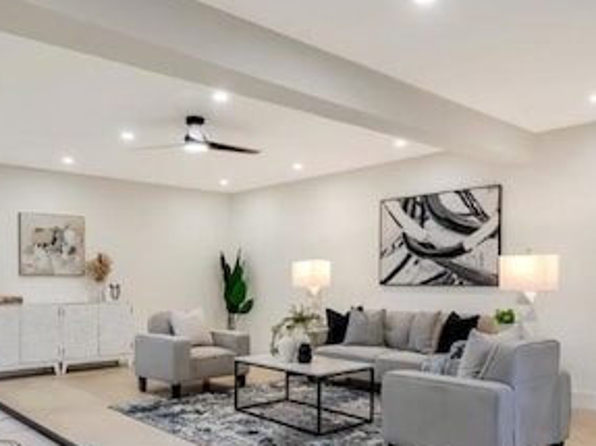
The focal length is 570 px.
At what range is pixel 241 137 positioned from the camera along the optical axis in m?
5.87

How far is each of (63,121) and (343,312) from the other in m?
3.93

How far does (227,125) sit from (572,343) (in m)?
3.77

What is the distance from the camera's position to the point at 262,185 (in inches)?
341

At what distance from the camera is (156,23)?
9.77ft

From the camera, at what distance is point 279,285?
833 cm

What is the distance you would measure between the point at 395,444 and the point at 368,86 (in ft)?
7.83

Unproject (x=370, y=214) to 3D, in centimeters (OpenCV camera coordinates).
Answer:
(90, -6, 719)

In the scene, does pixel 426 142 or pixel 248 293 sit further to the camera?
pixel 248 293

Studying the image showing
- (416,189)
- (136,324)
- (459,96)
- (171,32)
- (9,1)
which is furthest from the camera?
(136,324)

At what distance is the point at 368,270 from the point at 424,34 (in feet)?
13.1

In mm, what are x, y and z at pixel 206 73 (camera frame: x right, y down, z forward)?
(-502, -792, 3302)

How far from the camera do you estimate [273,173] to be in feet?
25.2

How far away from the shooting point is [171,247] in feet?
27.9

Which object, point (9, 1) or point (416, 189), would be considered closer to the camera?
point (9, 1)

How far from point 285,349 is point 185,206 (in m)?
4.35

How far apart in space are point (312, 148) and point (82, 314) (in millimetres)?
3540

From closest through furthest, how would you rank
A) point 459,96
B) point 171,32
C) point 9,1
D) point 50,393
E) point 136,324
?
1. point 9,1
2. point 171,32
3. point 459,96
4. point 50,393
5. point 136,324

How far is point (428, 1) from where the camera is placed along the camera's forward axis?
10.3 feet

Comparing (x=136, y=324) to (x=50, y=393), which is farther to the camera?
(x=136, y=324)

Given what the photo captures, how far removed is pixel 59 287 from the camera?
24.2 ft

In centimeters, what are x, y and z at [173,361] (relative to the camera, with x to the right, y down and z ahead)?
(-118, 134, 530)

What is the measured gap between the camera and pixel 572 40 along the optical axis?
3.61 m
